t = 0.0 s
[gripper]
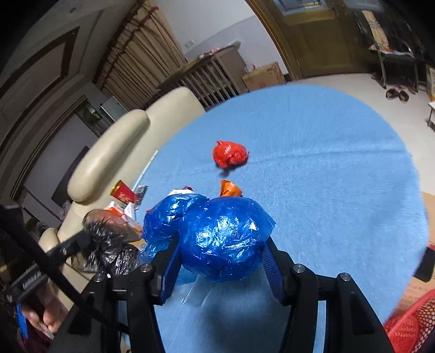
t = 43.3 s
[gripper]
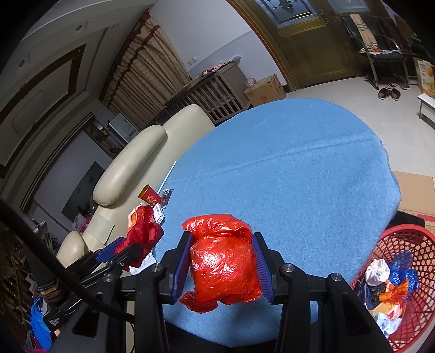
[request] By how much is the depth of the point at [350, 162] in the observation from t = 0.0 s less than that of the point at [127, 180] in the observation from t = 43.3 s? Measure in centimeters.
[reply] 47.3 cm
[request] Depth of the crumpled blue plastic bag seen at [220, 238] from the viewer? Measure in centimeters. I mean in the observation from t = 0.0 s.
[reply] Around 9.9 cm
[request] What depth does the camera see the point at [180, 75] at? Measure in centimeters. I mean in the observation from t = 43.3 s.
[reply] Around 240.0 cm
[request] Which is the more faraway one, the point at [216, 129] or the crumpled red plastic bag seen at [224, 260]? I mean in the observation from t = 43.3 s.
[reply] The point at [216, 129]
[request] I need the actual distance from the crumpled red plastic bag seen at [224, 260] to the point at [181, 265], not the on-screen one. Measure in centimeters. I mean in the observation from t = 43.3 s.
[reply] Around 3.0 cm
